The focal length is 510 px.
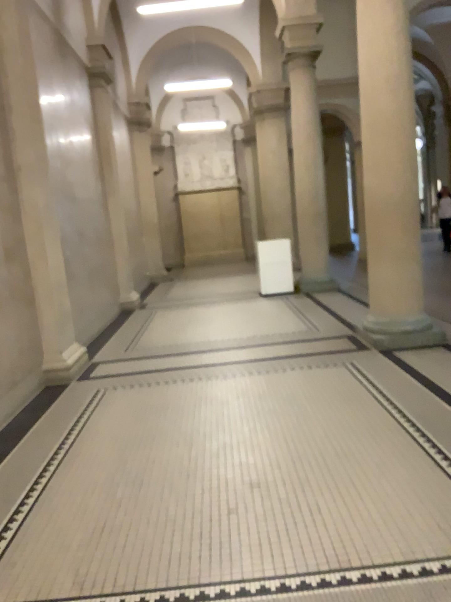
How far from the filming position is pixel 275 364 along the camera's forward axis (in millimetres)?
4949

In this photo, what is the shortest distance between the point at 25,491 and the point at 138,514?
0.79m

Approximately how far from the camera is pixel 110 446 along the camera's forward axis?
3.43 meters

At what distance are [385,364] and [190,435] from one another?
2.06 m

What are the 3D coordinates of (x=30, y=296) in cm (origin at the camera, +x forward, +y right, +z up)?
(483, -186, 3)

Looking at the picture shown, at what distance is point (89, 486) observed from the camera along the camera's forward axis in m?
2.92

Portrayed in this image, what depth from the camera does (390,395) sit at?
3869 millimetres

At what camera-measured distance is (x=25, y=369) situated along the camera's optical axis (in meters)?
4.61

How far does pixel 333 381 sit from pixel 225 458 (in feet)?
5.07

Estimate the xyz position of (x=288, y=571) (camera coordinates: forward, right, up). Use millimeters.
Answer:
(2062, 253, -1101)

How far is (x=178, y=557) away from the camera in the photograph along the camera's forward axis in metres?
2.22

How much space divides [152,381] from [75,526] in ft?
7.52

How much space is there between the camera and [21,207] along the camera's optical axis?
480cm

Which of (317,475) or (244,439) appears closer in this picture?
(317,475)

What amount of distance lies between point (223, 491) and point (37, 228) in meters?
3.38

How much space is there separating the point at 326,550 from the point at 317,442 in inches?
41.5

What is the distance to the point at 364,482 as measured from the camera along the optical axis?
105 inches

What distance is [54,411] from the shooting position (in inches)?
166

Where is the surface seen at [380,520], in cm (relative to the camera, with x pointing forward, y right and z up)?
(235, 71, -102)
